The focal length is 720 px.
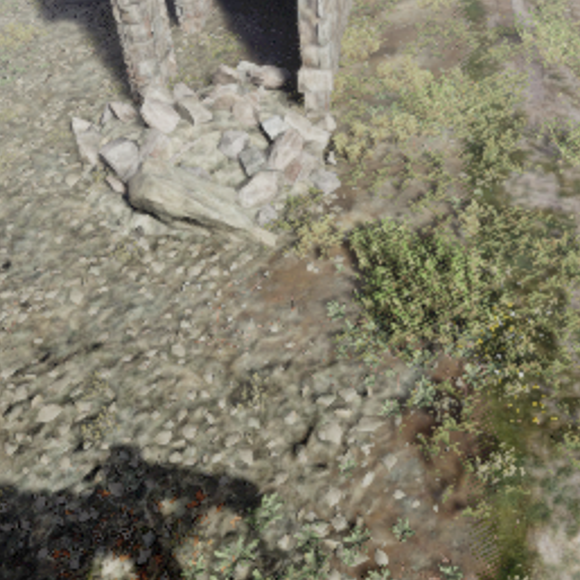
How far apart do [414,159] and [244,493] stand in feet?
19.2

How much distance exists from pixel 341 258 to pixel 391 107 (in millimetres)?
3720

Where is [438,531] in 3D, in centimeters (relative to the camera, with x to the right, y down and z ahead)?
(149, 231, 733)

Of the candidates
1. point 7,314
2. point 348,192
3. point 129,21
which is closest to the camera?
point 7,314

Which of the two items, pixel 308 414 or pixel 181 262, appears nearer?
pixel 308 414

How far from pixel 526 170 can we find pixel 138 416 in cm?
648

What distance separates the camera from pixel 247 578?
7.30 metres

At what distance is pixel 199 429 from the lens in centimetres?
846

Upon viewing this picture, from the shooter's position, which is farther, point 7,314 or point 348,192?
point 348,192

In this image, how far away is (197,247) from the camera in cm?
1044

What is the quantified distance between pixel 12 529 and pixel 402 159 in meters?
7.16

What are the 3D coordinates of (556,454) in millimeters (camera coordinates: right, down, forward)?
(2808, 1681, 7597)

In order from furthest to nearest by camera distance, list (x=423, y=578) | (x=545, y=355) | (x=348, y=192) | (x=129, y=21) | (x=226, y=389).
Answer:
(x=129, y=21), (x=348, y=192), (x=226, y=389), (x=545, y=355), (x=423, y=578)

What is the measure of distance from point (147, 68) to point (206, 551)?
27.7ft

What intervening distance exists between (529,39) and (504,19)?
129cm

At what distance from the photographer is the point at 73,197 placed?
1167cm

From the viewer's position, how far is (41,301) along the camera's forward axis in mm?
10169

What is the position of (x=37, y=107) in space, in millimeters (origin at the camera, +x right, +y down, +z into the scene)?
(-4731, -3541, 13890)

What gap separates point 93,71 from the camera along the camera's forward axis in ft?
47.7

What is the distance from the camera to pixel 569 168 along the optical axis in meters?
10.5

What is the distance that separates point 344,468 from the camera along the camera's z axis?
7892mm

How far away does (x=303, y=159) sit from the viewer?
10826mm

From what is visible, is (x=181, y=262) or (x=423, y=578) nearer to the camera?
(x=423, y=578)
